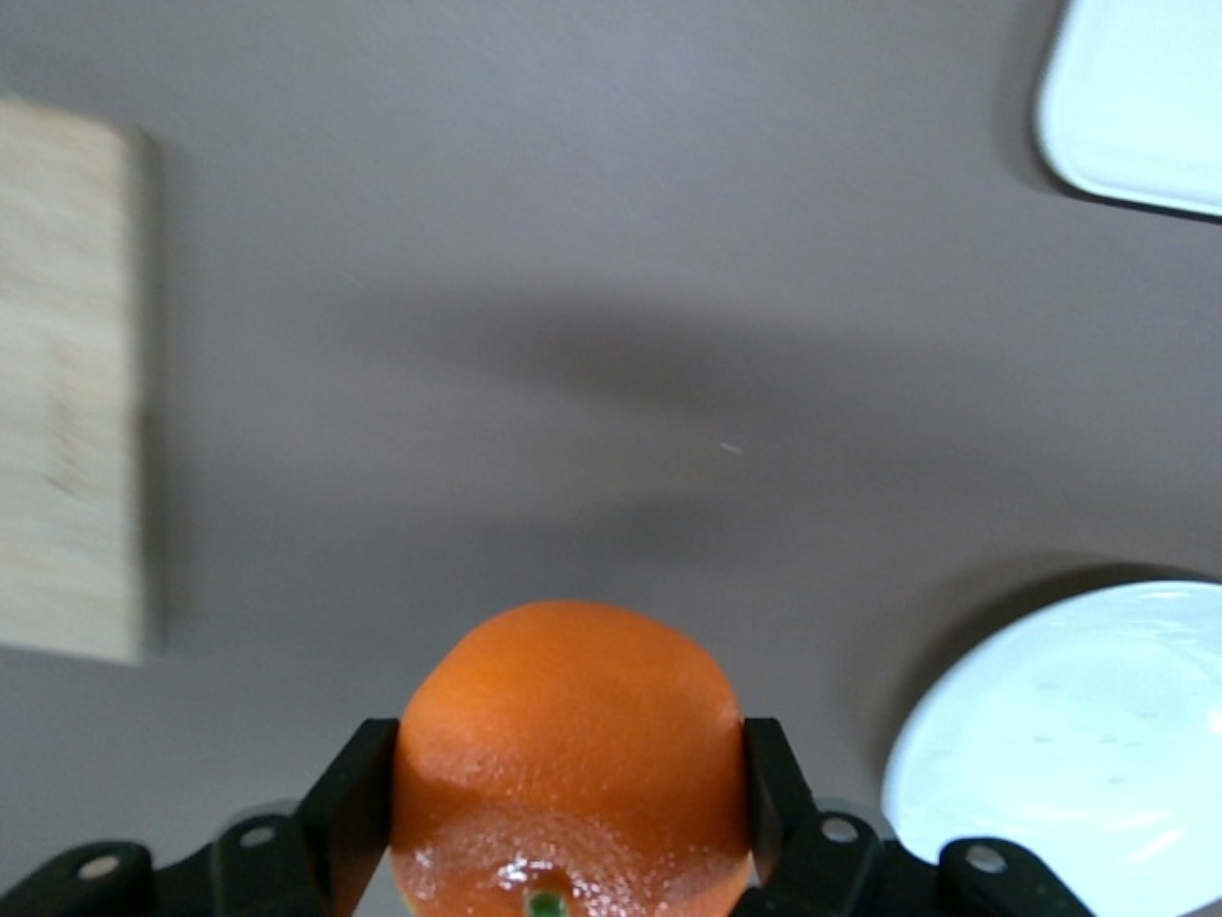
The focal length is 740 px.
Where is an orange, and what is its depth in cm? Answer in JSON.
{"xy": [569, 768], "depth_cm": 12.6}
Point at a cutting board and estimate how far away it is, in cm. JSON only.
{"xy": [73, 172], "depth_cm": 27.4}
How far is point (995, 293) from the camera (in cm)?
31.1
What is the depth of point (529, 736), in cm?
12.9
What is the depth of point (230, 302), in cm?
30.5
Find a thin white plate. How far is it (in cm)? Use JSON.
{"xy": [1066, 740], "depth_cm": 38.6}
